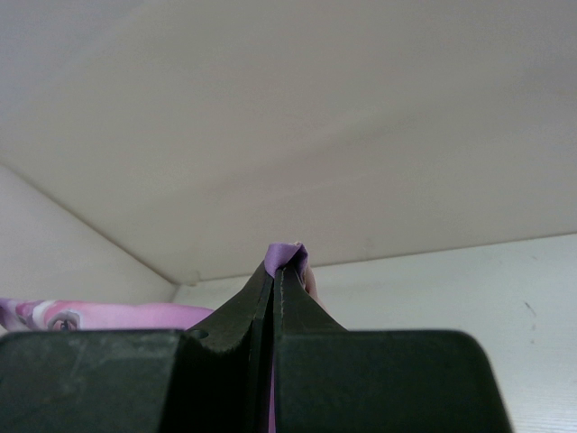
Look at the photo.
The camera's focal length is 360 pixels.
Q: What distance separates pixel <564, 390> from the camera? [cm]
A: 42.1 centimeters
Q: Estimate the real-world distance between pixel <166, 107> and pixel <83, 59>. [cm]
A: 13.1 centimeters
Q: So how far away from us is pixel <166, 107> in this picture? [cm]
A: 54.1 centimeters
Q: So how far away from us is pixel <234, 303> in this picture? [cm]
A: 9.5 centimeters
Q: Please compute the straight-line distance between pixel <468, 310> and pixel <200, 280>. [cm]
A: 65.5 centimeters
